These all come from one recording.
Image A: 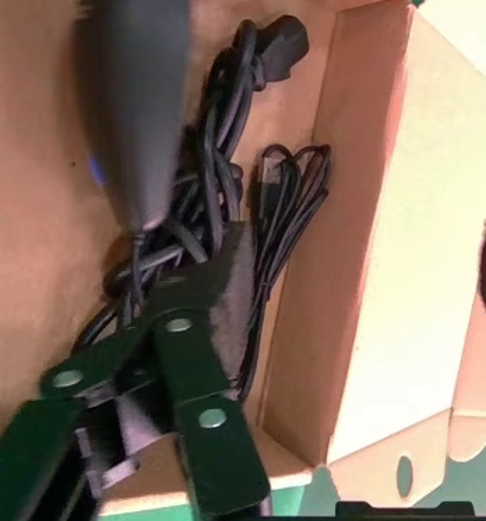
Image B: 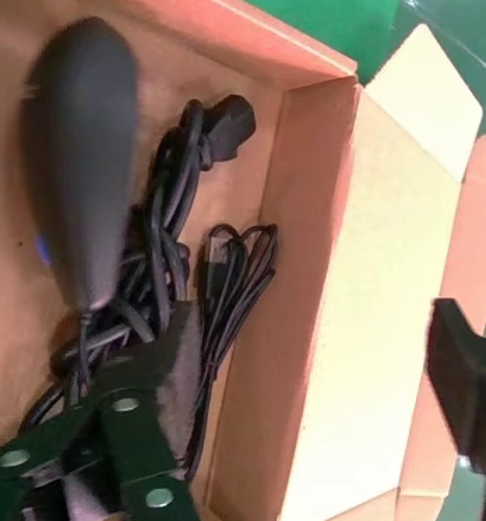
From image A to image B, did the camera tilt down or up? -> up
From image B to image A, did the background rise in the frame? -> yes
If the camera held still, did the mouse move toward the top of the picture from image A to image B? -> no
